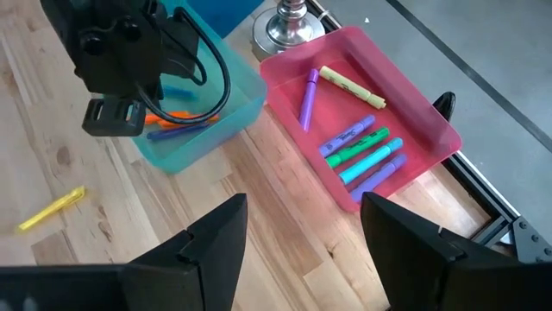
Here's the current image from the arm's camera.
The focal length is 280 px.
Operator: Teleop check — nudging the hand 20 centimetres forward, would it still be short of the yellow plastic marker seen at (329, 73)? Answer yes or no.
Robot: Yes.
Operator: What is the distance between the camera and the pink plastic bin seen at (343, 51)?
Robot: 48.2 centimetres.
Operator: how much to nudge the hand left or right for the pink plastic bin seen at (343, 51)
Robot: 9.7 centimetres right.
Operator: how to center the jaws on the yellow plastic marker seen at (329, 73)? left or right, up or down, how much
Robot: 6.8 centimetres right and 2.0 centimetres up.
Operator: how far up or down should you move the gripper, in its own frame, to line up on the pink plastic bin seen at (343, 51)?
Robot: 5.5 centimetres up.
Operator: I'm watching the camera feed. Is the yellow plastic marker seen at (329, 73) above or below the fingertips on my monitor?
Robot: Above.
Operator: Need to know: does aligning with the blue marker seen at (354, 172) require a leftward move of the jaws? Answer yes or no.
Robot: No.
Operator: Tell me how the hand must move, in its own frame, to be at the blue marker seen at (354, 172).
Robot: 9.2 centimetres right, 10.5 centimetres down and 26.6 centimetres forward.
